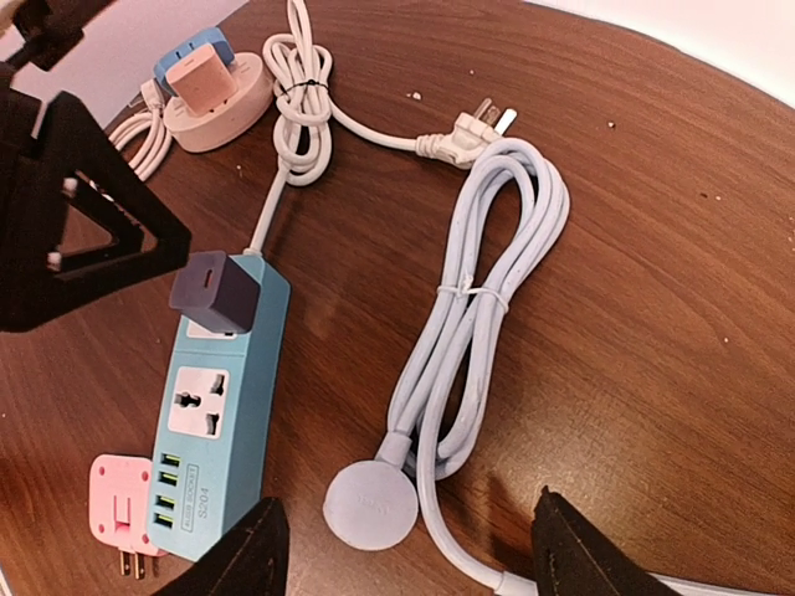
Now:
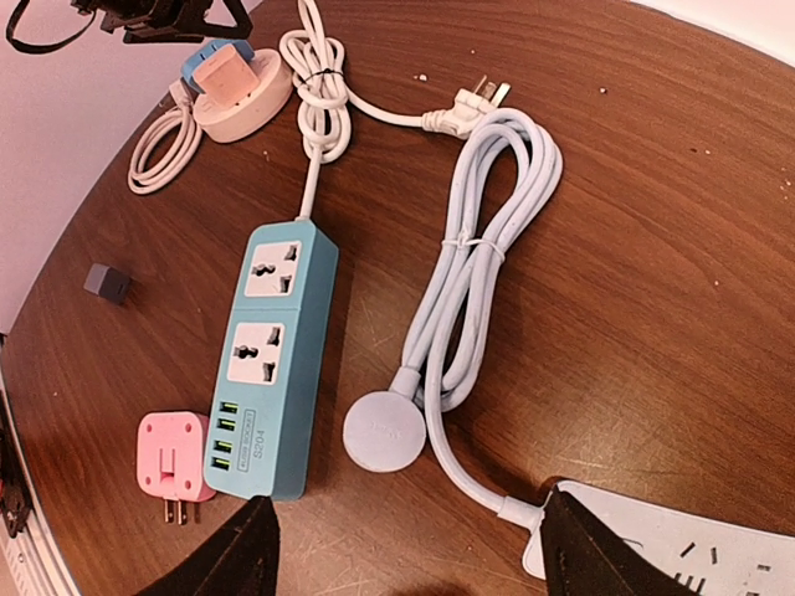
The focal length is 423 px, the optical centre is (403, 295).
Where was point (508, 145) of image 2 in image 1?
[511, 179]
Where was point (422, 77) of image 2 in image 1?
[416, 96]
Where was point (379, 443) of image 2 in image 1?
[367, 519]
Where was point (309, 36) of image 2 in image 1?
[296, 42]
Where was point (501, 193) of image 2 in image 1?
[502, 232]
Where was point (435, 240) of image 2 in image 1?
[427, 281]
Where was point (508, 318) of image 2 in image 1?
[507, 375]
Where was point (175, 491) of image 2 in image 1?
[131, 543]
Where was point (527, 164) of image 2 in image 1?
[532, 202]
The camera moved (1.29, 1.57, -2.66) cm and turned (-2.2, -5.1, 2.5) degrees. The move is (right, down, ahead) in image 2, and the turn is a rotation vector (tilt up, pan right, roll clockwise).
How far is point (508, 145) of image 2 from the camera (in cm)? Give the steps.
Match in image 1: (511, 179)
Lens distortion: too large to triangulate
Estimated depth: about 25.1 cm
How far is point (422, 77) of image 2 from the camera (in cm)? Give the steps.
Match in image 1: (416, 96)
Lens distortion: too large to triangulate
Estimated depth: about 30.3 cm
